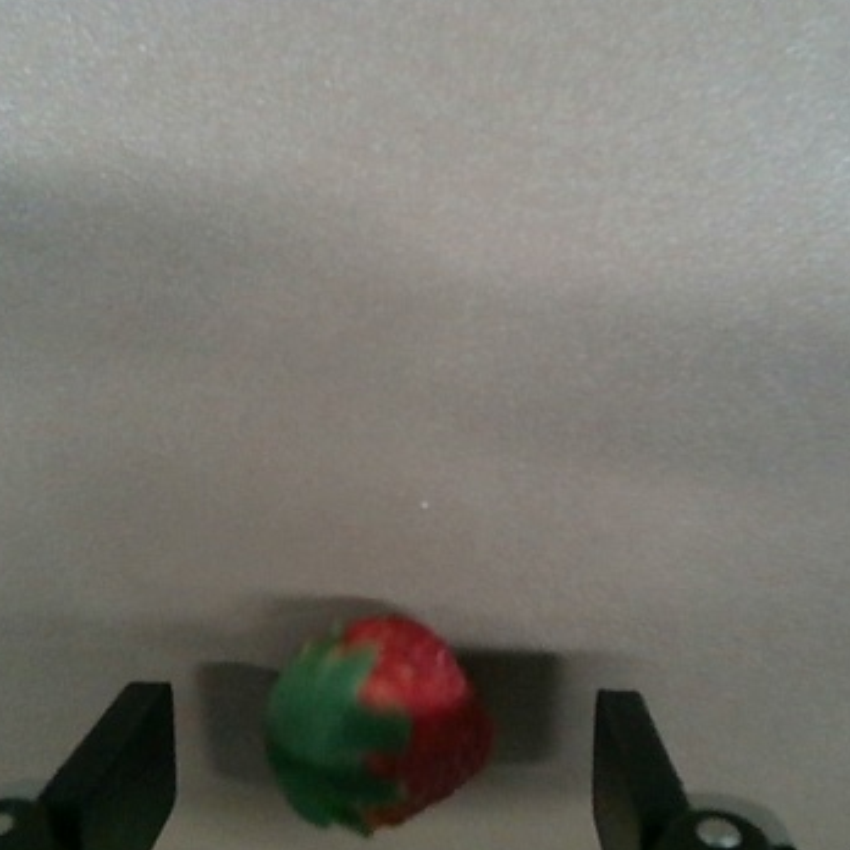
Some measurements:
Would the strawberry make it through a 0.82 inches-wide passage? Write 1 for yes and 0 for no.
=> 0
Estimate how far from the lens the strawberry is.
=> ~5.5 inches
